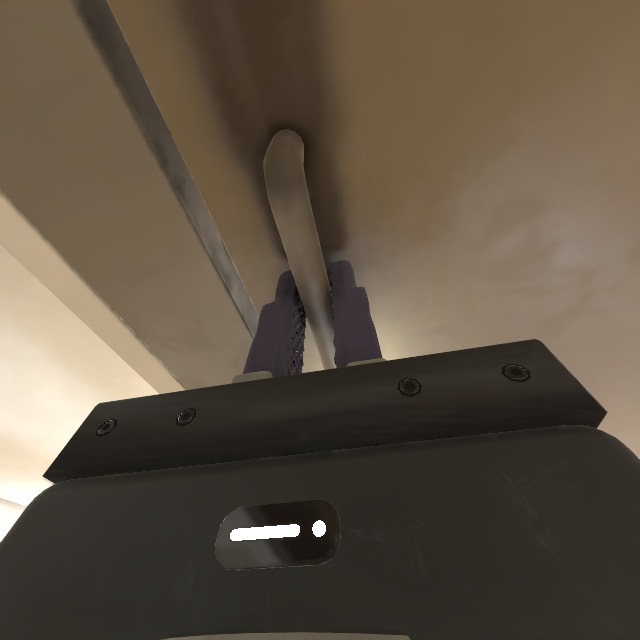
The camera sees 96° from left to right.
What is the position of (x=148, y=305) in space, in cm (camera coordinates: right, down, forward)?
(-10.4, -0.9, 17.2)

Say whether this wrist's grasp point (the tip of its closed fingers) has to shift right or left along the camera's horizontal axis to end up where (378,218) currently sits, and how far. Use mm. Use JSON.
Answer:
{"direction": "right", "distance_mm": 30}

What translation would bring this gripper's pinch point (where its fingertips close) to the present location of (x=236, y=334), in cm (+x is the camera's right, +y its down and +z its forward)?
(-5.5, 3.0, 4.0)

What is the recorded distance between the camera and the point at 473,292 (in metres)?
0.172

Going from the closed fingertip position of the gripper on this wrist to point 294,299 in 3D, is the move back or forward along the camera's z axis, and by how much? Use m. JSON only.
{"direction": "back", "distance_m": 0.027}

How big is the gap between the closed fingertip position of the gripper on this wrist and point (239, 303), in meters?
0.059

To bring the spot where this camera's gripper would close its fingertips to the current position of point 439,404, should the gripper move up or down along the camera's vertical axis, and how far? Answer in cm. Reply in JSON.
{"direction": "down", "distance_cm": 3.6}

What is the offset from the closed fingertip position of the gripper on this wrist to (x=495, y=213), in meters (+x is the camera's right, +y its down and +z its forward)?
(0.087, -0.032, -0.012)

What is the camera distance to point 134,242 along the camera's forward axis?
14.5cm

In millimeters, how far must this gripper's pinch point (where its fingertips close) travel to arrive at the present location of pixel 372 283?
35

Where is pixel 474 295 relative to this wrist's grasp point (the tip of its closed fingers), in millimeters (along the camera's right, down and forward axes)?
(96, 5, 23)

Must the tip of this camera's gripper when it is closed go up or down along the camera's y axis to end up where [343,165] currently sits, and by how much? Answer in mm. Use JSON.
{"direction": "up", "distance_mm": 47}

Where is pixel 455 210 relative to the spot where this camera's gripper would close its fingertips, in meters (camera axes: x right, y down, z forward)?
(0.067, -0.033, -0.013)

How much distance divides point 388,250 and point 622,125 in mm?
103

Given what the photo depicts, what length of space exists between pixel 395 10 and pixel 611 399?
34.2 centimetres

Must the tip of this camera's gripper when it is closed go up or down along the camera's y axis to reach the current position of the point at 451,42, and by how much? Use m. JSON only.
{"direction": "up", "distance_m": 0.076}

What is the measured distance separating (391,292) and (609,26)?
0.409ft

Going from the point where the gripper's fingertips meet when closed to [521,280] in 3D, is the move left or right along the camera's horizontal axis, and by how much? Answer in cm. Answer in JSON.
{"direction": "right", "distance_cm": 12.0}

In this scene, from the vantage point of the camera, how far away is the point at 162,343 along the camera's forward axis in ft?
0.639

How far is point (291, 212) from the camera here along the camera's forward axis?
0.095 metres
